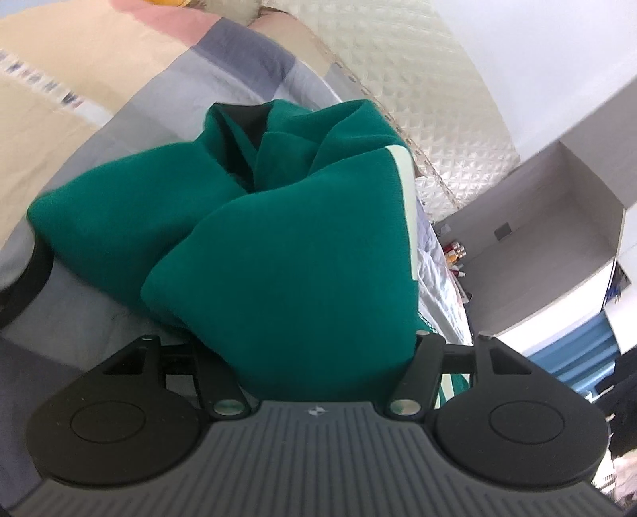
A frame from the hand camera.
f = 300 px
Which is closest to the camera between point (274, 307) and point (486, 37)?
point (274, 307)
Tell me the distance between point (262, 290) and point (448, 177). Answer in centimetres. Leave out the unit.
110.1
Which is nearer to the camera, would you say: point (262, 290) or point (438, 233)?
point (262, 290)
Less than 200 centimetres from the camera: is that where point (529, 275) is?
yes
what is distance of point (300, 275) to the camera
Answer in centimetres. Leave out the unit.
8.4
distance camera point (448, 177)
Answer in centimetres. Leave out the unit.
103.1
